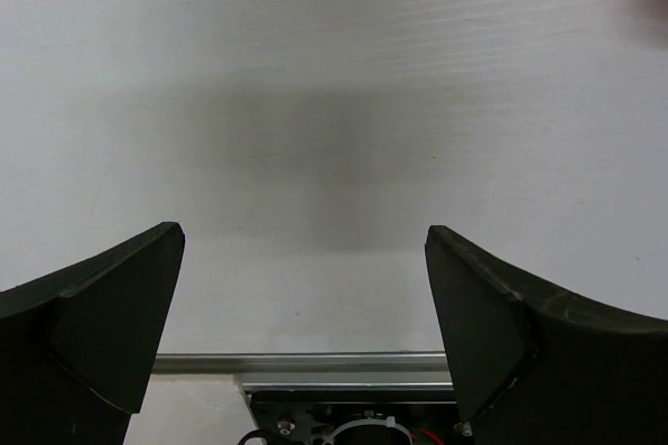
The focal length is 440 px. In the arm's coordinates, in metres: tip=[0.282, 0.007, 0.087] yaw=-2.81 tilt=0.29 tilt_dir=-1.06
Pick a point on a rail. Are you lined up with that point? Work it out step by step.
Rail: pixel (304, 363)
Spot straight below the gripper: (316, 129)
Offset right in the picture: about -0.010 m
Offset up in the picture: about -0.204 m
Picture right, in the arm's axes = (cos(yaw), sin(yaw)) = (cos(-2.81), sin(-2.81)) = (-0.946, -0.326)
Picture up, in the arm's axes = (-sin(yaw), cos(yaw)) = (0.326, -0.946)
Move = offset right * picture right + offset up * picture up = -0.010 * (-0.946, -0.326) + (-0.204) * (0.326, -0.946) = (-0.057, 0.196) m
New position = tip + move = (0.282, 0.007) + (-0.057, 0.196) = (0.225, 0.203) m
Length of the move = sqrt((-0.057)^2 + 0.196^2) = 0.204 m
Lined up (within 0.02 m)? 0.204 >= 0.02, so no
